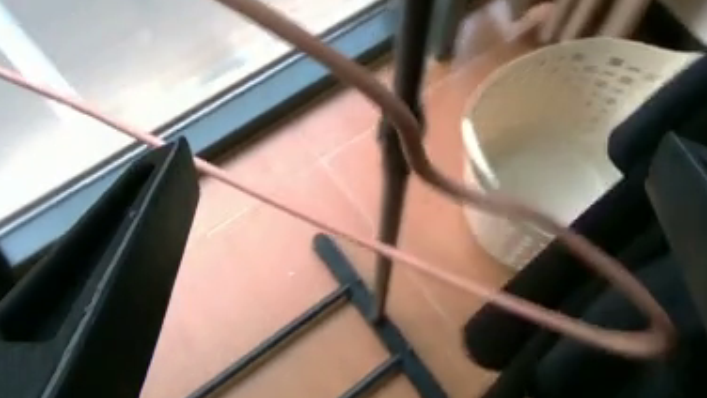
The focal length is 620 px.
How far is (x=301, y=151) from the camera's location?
131.4 centimetres

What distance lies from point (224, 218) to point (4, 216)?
38.6cm

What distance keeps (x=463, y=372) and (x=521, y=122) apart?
50.7cm

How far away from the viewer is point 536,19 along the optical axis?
150.2cm

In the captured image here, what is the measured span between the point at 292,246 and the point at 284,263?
1.46 inches

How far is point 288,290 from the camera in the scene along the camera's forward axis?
3.917 feet

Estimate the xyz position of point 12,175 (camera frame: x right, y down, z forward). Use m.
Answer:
(-0.574, -0.040, 1.057)

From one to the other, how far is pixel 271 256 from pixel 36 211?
1.450ft

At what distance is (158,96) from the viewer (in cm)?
116.3

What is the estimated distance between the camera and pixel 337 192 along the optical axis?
1275mm

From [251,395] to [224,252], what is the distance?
0.278 metres

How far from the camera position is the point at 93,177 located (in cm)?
120.3

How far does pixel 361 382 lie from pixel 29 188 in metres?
0.694

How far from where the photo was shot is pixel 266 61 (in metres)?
1.307

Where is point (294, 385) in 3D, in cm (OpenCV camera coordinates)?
(-10.6, 33.7, 112.3)

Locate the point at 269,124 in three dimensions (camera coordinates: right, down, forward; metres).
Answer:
(-0.180, -0.162, 1.339)

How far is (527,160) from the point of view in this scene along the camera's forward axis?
4.202 feet

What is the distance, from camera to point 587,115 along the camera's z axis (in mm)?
1207
